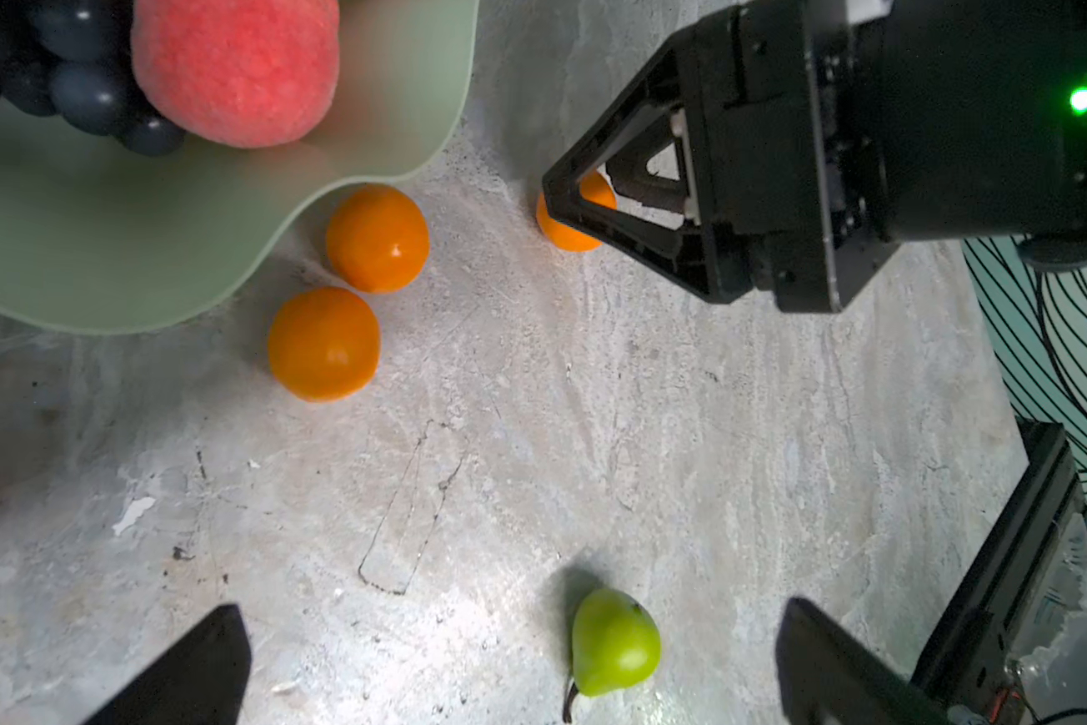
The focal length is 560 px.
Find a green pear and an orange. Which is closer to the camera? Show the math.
Green pear: at (613, 627), depth ≈ 20.4 cm
Orange: at (379, 244), depth ≈ 17.3 cm
Depths: 17.3 < 20.4
Closer: orange
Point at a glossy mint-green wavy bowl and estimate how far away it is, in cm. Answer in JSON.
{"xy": [2, 210], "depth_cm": 11.6}
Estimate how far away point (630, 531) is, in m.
0.243
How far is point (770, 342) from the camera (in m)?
0.304
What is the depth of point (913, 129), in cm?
12.1
